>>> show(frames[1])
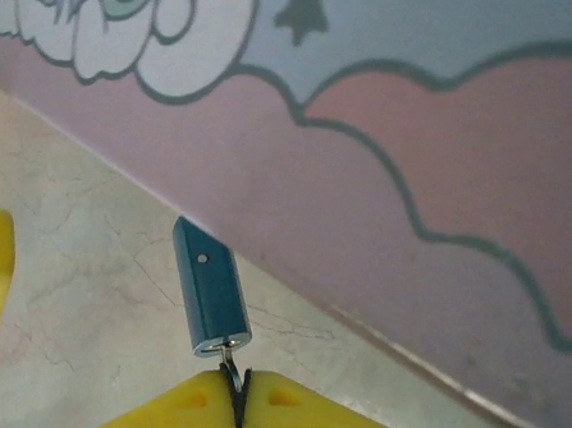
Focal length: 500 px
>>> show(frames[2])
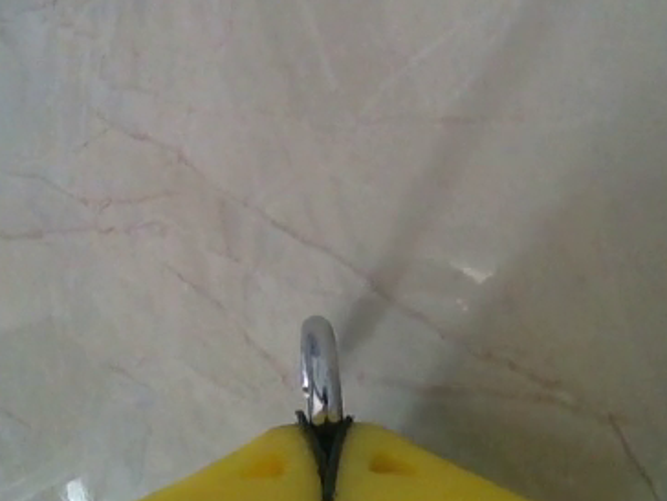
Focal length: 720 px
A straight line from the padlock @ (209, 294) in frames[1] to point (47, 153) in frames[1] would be 7.2 inches long.
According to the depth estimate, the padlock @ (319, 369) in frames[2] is 4.0 inches from the camera.
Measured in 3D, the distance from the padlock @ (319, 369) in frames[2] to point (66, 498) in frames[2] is 5.6 inches.
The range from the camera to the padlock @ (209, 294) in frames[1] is 4.0 inches.
